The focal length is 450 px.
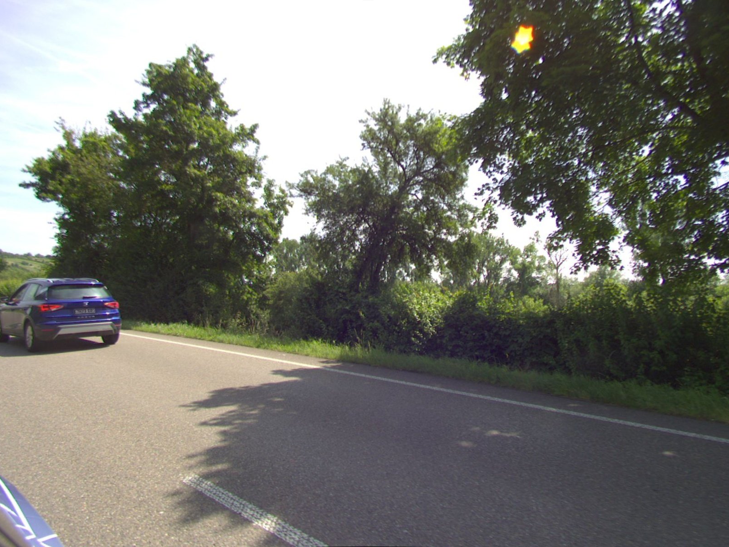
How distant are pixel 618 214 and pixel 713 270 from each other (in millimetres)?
4058

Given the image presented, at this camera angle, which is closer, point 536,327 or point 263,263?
point 536,327

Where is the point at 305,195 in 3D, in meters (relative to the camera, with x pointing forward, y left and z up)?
(13.91, 1.78, 2.31)

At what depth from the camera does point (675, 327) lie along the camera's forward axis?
7.38 m

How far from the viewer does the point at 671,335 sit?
7.02 meters

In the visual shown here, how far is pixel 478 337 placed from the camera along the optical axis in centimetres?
956

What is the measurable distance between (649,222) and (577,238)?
273 centimetres

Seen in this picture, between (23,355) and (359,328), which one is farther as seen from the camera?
(359,328)

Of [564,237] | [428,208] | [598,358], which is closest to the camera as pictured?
[598,358]

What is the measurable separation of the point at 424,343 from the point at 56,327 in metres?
7.45

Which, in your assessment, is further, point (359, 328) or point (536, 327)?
point (359, 328)

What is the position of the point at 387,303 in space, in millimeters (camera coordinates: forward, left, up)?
(12108, -615, -777)

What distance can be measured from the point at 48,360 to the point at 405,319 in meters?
7.35

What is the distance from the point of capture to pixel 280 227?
18.1 meters

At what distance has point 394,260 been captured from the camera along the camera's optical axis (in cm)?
1627

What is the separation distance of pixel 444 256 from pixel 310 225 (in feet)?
15.1

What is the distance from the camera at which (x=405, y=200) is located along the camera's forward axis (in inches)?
567

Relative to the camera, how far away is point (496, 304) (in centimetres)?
1037

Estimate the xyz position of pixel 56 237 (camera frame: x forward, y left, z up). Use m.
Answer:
(25.20, 16.88, 1.91)

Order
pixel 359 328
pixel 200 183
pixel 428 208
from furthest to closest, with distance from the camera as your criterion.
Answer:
pixel 200 183, pixel 428 208, pixel 359 328

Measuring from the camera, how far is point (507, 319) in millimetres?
9654

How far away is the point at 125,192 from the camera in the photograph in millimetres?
19888

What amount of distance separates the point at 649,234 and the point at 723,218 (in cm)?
345
